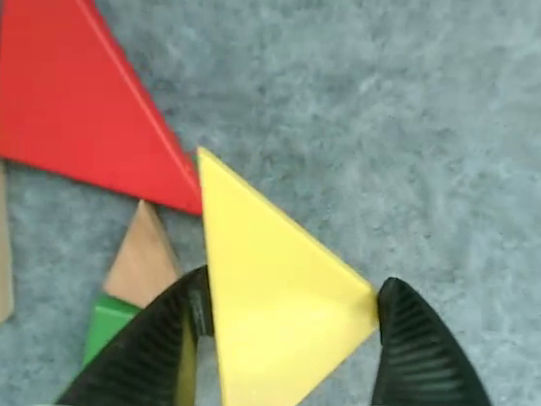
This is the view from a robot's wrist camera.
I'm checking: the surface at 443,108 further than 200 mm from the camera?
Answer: No.
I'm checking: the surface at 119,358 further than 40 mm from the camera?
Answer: Yes.
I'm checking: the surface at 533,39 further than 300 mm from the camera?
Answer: No.
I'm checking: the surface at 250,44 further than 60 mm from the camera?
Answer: Yes.
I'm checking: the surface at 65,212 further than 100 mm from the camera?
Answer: Yes.
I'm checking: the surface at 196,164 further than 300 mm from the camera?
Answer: No.
